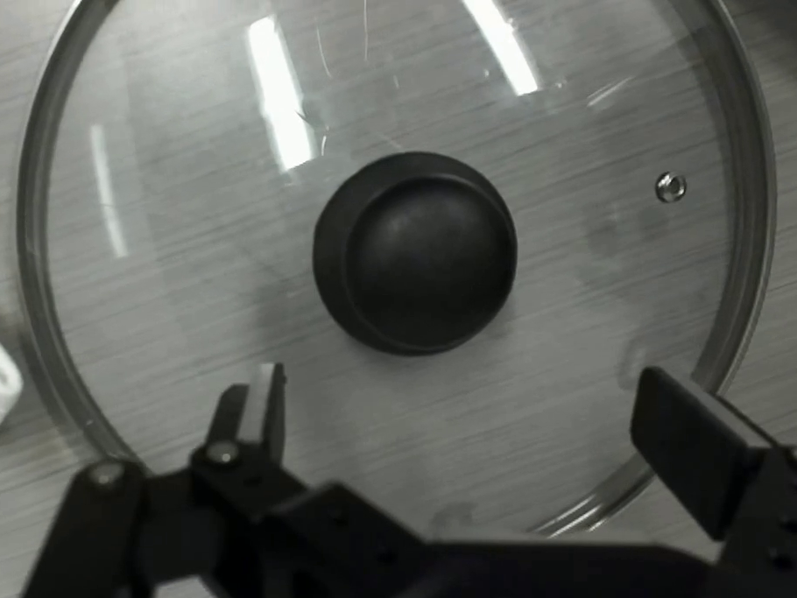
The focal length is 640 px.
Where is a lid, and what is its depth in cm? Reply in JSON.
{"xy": [419, 198], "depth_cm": 16.4}
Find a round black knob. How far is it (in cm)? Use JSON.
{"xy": [415, 243], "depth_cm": 16.6}
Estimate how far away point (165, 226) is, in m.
0.217
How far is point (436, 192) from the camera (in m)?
0.164
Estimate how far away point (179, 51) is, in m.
0.206
